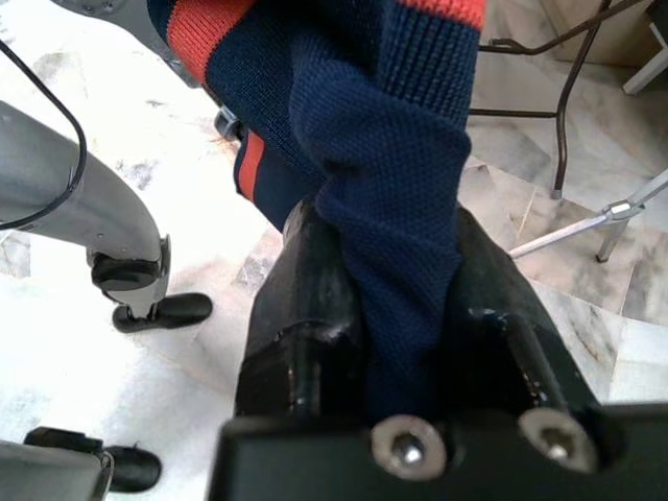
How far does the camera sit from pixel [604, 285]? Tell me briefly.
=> Seen from the camera, pixel [604, 285] lies at a depth of 108.1cm.
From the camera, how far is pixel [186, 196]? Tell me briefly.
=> In this image, the depth of pixel [186, 196] is roughly 94.7cm.
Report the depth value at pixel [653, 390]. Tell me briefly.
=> The distance from the camera to pixel [653, 390] is 99.1cm.
